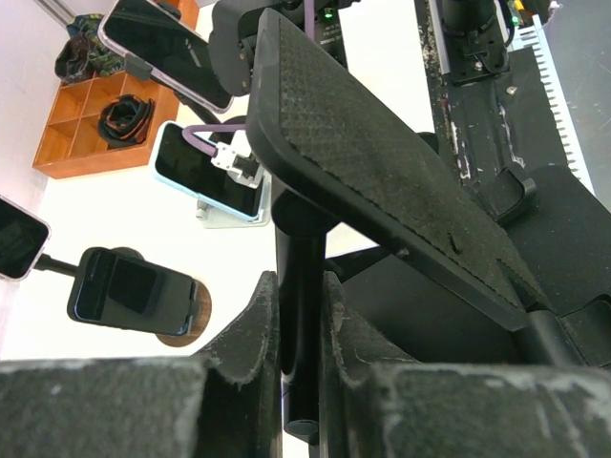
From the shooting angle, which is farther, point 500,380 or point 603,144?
point 603,144

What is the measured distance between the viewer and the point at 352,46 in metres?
0.625

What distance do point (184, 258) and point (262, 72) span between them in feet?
1.809

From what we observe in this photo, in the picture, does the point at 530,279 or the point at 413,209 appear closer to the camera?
the point at 413,209

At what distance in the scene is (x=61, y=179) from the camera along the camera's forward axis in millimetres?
763

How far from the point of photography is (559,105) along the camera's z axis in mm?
473

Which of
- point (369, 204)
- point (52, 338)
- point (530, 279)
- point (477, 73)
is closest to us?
point (369, 204)

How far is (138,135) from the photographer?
652mm

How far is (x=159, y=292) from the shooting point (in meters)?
0.470

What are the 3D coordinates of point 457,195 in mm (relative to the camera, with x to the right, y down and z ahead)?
(40, -9, 108)

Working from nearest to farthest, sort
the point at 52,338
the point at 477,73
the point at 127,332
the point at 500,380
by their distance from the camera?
the point at 500,380, the point at 477,73, the point at 127,332, the point at 52,338

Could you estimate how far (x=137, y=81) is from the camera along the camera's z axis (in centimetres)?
74.5

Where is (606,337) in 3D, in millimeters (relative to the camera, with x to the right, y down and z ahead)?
(69, 25, 93)

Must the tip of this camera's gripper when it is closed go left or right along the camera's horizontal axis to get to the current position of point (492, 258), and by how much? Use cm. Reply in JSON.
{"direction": "right", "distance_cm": 4.2}

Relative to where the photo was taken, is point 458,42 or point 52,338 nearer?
point 458,42

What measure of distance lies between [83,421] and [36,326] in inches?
29.70

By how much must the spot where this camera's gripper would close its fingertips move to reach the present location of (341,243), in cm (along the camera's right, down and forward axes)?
(4.5, -0.1, 36.1)

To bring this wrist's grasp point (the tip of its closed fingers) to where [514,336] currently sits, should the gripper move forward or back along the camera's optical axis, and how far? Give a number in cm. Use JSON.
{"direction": "back", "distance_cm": 4.9}

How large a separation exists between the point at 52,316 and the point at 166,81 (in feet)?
1.432

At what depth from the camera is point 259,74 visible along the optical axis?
71 mm

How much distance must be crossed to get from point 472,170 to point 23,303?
71.8 cm

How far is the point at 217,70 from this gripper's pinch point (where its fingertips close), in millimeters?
255

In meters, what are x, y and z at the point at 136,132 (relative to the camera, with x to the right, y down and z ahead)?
(-0.267, -0.152, 0.649)

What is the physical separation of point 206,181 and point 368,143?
1.407ft

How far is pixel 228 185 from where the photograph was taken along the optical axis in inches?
20.06

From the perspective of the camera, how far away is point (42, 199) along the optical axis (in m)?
0.761

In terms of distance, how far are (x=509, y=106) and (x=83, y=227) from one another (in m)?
0.667
